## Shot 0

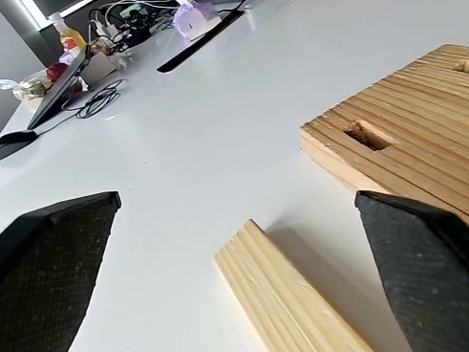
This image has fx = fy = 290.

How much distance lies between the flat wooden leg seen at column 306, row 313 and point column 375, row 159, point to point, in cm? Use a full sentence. The estimated distance from point column 375, row 159 to the flat wooden leg seen at column 306, row 313 is 9.7 centimetres.
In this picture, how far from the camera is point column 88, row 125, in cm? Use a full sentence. In camera coordinates, point column 88, row 125 has a depth of 55.3 centimetres.
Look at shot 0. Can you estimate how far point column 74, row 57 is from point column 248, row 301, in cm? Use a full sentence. Between point column 248, row 301 and point column 74, row 57, the distance is 100.4 centimetres.
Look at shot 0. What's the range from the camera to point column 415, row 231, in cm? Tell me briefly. Point column 415, row 231 sits 6.6 centimetres from the camera.
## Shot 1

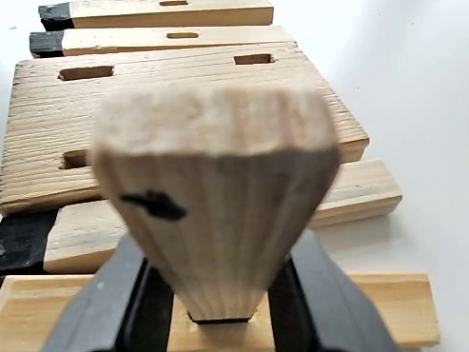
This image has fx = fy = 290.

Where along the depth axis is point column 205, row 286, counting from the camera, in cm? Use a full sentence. In this image, the depth of point column 205, row 286 is roughly 6.5 centimetres.
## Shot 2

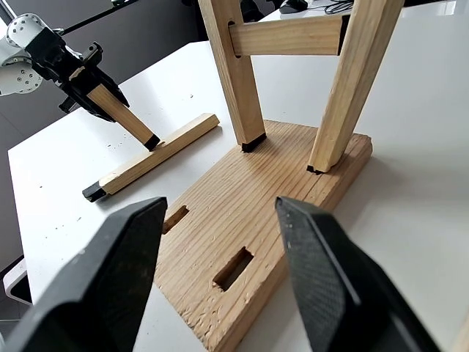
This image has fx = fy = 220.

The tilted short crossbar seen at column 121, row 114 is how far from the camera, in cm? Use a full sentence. The distance from the camera to the tilted short crossbar seen at column 121, row 114 is 31.0 centimetres.
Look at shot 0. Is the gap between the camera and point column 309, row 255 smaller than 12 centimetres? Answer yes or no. no
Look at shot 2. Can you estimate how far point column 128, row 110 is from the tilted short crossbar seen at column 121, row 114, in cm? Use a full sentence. Measured in 3D, the distance from the tilted short crossbar seen at column 121, row 114 to point column 128, row 110 is 1.0 centimetres.
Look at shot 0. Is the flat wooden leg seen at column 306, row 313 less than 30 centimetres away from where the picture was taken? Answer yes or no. yes
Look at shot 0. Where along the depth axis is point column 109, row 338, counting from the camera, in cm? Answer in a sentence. The camera's distance to point column 109, row 338 comes out to 18.3 centimetres.
